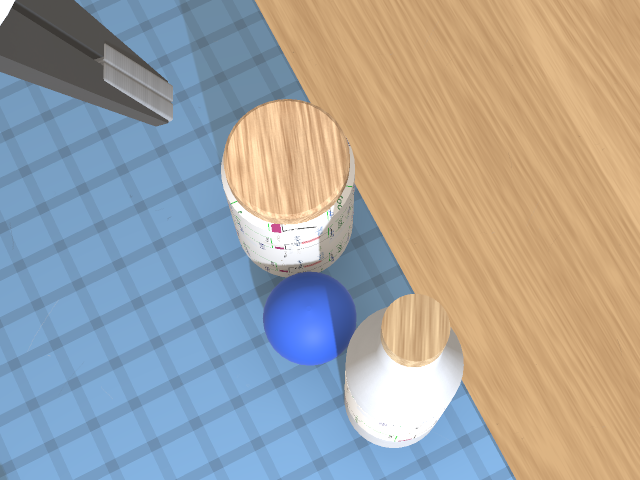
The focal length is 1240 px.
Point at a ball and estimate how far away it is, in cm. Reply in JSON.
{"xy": [309, 318], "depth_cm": 71.9}
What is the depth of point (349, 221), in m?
0.737
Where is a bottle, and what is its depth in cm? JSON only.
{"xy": [402, 371], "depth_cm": 56.7}
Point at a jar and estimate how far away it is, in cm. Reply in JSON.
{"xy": [290, 186], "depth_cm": 66.1}
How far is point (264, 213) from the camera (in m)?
0.658
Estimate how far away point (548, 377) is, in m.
1.647
